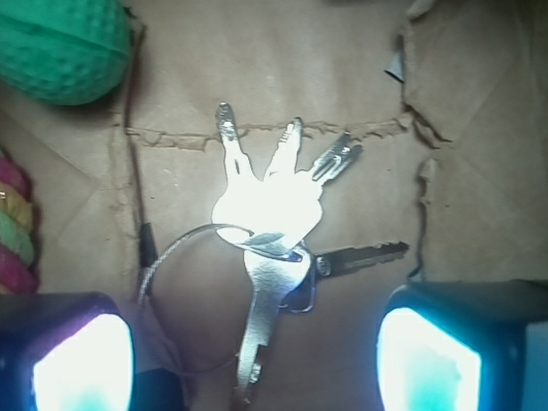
What distance is the silver keys located at <271, 243> from the camera at? Answer: 11.7 centimeters
How far away does pixel <447, 227> sit from the point where this was shot? Answer: 12.7 centimeters
How distant is the brown paper bag located at <240, 37> from the silver keys located at <271, 243>? Answer: 7.4 centimeters
What's the depth of the brown paper bag located at <240, 37> in this frame? Answer: 11.8 centimeters
What distance separates pixel <467, 271> from pixel <536, 176>? Answer: 4.5 centimeters
What distance is pixel <460, 202> from the camera at? Answer: 12.8 centimeters
